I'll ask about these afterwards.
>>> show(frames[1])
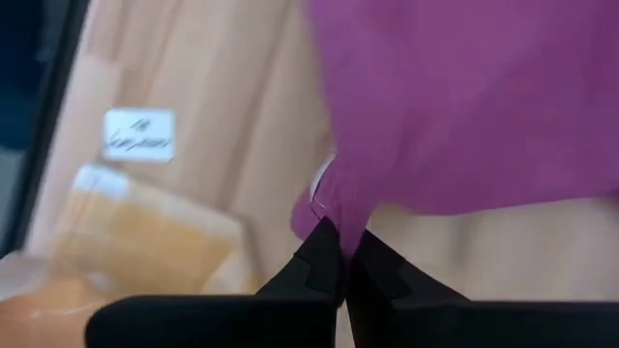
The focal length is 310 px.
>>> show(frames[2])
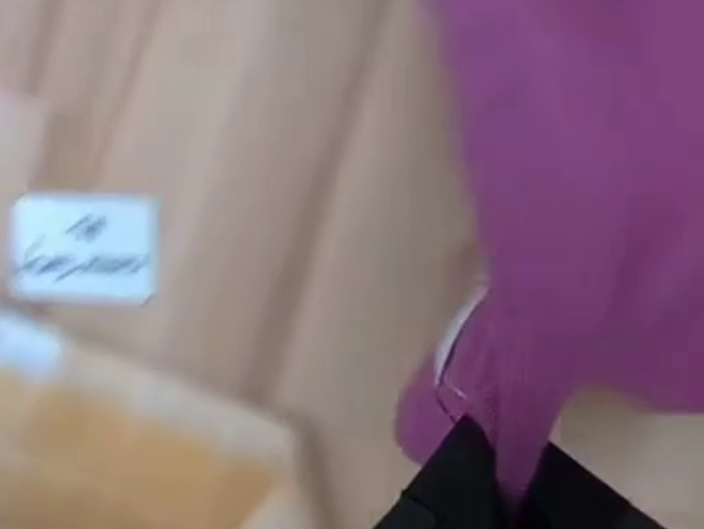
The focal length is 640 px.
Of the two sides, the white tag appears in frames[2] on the left.
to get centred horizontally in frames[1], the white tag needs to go right.
